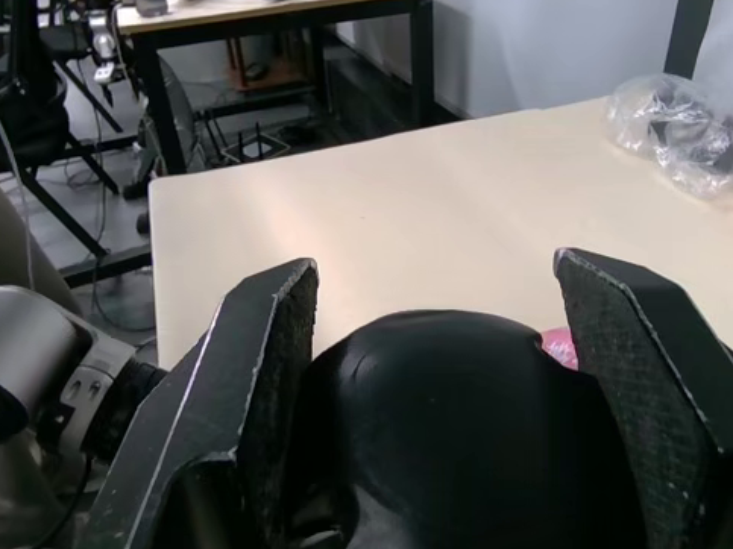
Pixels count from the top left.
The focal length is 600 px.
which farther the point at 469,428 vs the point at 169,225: the point at 169,225
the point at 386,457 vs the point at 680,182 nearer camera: the point at 386,457
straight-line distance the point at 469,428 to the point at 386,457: 0.4 inches
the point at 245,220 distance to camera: 26.5 inches
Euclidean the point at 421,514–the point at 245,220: 24.8 inches
